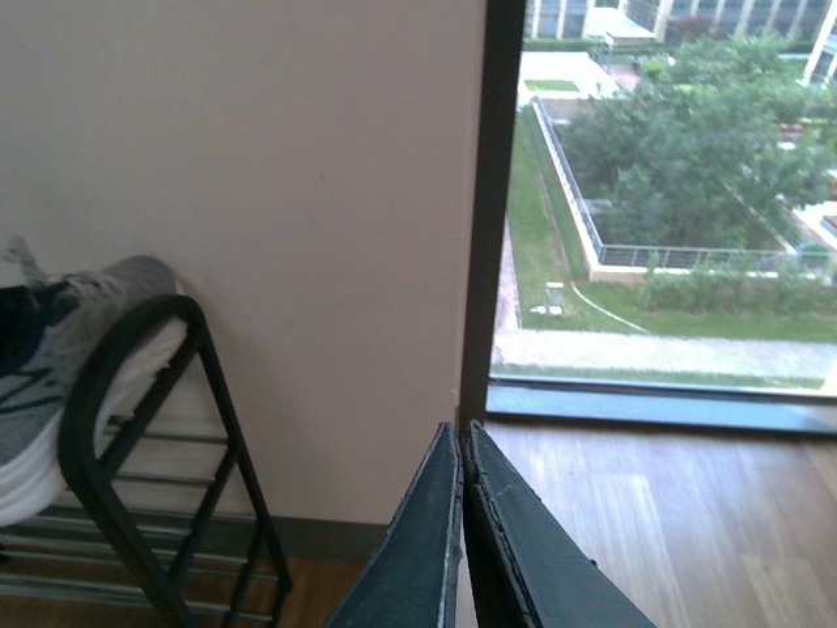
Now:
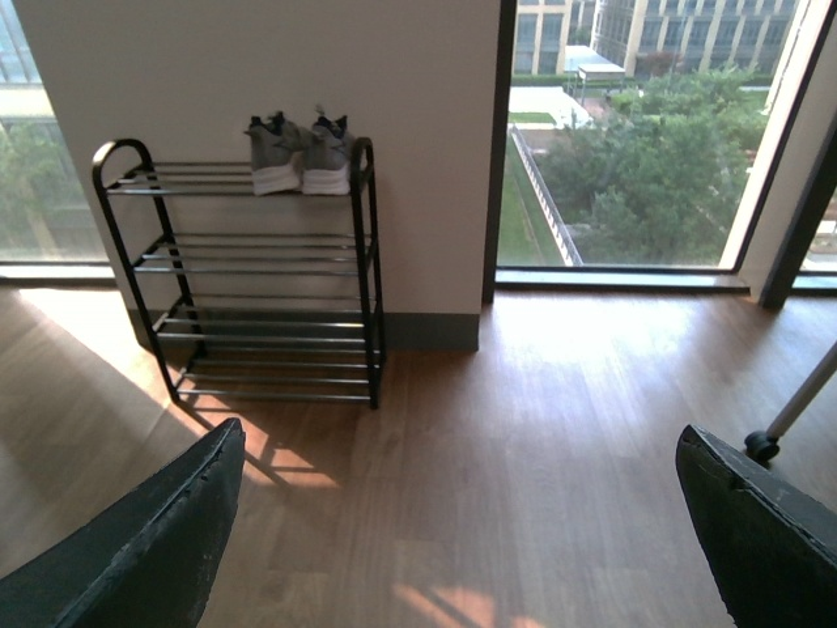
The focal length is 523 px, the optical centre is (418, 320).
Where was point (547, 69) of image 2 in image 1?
[572, 34]
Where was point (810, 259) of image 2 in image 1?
out of view
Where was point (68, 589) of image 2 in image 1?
on the gripper
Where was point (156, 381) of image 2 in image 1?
hidden
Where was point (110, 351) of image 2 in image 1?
hidden
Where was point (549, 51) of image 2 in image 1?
[575, 14]
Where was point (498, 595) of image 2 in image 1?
hidden
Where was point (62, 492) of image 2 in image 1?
hidden
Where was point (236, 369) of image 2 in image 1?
hidden
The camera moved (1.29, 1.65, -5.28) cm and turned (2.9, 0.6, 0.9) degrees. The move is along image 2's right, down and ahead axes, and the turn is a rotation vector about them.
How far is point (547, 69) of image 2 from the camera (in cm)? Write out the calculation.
Same point in image 1: (572, 34)
Lens distortion: small
Corrected for the turn = (572, 34) rotated by (-2.9, -0.6, -0.9) degrees = (558, 66)
Disparity in x = 558 - 547 = 11 px
Pixels from centre = 558 - 418 = 140 px
Depth = (focal length · move right - pixels from centre · move ahead) / disparity = (523 · 1.29 - 140 · (-5.28)) / 11 = (674.67 - (-739.2)) / 11 = 1413.87 / 11 = 128.5 cm
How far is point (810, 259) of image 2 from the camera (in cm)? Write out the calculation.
Same point in image 1: out of view, so can't triangulate
Depth by eye ≈ 151.6 cm
